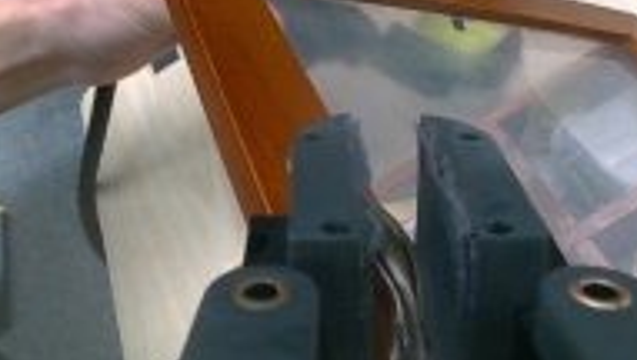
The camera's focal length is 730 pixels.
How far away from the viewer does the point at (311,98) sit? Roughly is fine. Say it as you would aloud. one hundred eighty-one millimetres
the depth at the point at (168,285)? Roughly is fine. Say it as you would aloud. three hundred ninety-four millimetres
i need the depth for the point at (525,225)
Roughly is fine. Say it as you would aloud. eighty millimetres
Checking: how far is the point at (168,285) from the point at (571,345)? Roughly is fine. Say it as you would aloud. three hundred forty-seven millimetres
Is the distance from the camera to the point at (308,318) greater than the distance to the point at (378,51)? no
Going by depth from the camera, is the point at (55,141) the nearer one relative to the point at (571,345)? no
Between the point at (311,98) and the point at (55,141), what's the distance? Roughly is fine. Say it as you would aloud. one thousand seven hundred thirty-three millimetres
